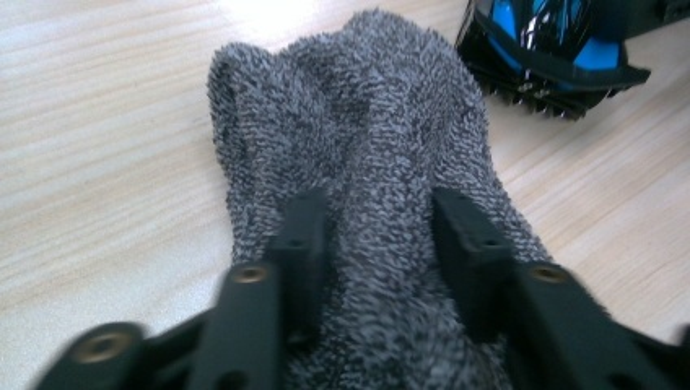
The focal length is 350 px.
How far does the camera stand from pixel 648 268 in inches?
5.16

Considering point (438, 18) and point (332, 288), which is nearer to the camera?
point (332, 288)

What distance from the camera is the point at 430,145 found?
0.103 metres

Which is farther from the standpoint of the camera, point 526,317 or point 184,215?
point 184,215

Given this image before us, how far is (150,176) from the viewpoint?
0.414 feet

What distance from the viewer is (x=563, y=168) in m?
0.147

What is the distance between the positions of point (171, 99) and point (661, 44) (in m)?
0.250

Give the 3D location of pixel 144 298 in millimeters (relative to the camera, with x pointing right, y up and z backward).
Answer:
(-62, -32, -109)

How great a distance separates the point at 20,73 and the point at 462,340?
0.185 m

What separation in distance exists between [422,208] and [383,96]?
34 mm

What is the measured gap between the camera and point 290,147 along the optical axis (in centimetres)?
10.5

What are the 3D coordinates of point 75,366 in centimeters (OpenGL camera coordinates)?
(-3.9, -2.5, -5.1)

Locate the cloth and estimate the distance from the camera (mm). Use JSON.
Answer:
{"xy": [366, 122], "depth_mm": 101}

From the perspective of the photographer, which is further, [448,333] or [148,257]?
[148,257]

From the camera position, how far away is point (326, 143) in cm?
10.9

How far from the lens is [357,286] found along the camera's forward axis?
0.082 m

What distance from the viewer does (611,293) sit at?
0.125 meters

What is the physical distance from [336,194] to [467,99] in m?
0.056
